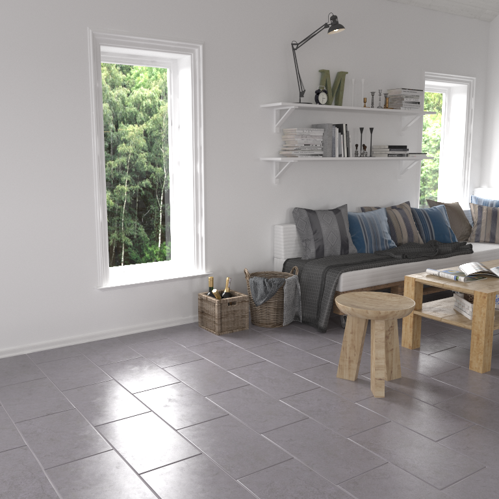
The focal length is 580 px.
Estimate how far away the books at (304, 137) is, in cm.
471.6
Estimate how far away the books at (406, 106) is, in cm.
528.4
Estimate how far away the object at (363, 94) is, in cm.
501.0
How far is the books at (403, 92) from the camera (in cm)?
527.3
